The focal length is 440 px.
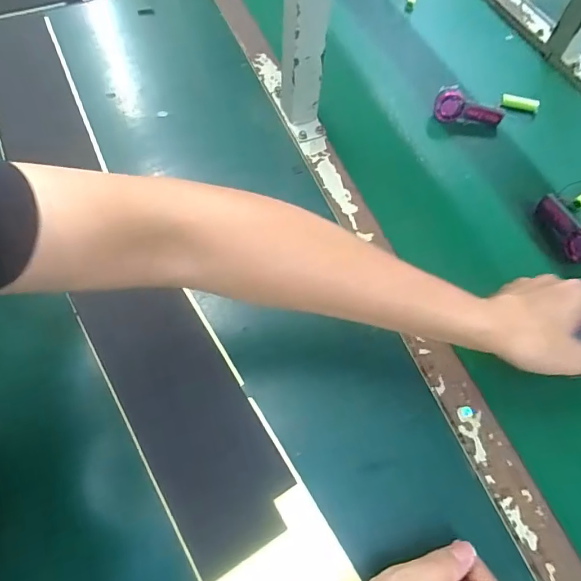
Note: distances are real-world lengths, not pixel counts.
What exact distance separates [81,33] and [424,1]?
1.888 ft

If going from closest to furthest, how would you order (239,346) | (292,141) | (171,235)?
1. (171,235)
2. (239,346)
3. (292,141)

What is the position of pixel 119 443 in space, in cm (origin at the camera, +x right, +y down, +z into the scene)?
(-15.9, 14.3, 40.8)

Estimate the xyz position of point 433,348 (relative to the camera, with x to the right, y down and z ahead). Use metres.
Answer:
(0.143, 0.059, 0.442)

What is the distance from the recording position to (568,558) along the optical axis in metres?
0.362

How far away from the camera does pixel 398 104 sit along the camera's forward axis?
662mm

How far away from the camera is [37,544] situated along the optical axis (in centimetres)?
36.1

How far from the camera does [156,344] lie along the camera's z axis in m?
0.460

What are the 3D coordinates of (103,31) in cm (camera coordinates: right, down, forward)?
(-28.9, -39.9, 68.6)

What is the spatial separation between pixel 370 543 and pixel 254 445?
124 mm

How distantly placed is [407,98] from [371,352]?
42.3 centimetres

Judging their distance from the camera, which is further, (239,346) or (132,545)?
(239,346)

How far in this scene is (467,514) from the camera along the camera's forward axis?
1.205 ft

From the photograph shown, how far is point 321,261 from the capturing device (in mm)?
311

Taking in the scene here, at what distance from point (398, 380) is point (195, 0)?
0.699 metres

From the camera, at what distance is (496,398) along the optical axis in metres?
0.482

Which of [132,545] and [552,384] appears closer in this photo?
[132,545]

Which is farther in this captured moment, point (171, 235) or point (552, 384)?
point (552, 384)

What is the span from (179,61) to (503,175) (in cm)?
49.2

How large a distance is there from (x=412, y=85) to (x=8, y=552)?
2.415ft

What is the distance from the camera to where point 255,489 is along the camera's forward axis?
379 mm

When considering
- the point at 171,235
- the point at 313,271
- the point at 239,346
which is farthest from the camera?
the point at 239,346

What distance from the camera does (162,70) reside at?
65.1 cm
